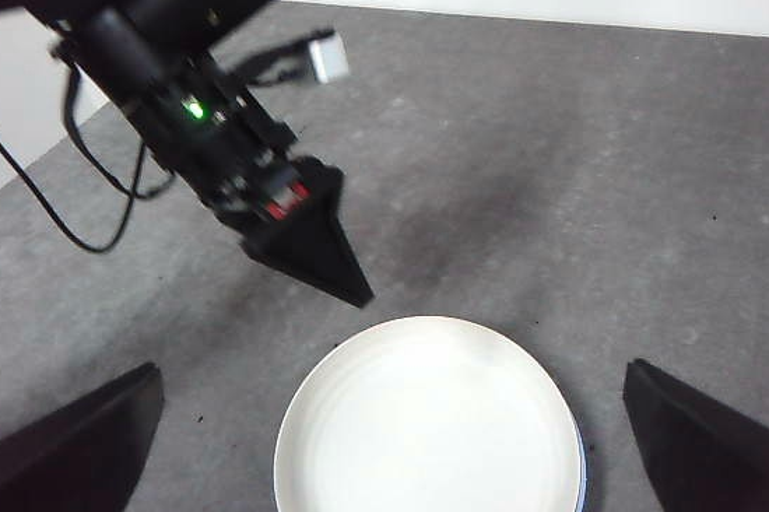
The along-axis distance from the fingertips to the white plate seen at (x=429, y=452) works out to 25.3 centimetres.
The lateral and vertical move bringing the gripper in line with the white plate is 2.6 centimetres to the right and 23.4 centimetres down.
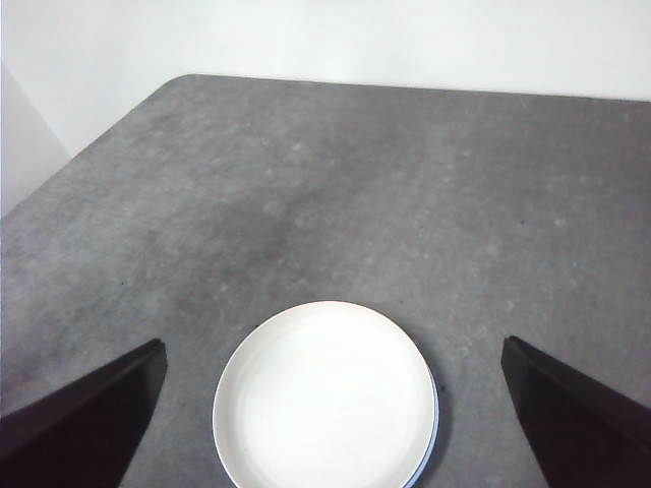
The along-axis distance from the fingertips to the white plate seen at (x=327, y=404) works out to 25.1 centimetres.
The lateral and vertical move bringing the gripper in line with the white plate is 0.7 centimetres to the left and 23.3 centimetres down.
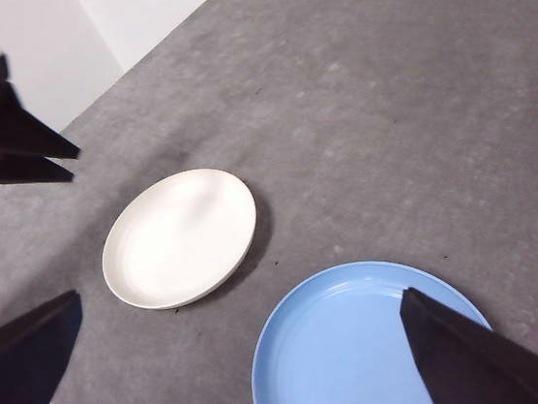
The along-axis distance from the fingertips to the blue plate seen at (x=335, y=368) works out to 19.7 centimetres.
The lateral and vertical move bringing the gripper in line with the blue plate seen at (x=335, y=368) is 8.1 centimetres to the right and 20.4 centimetres down.
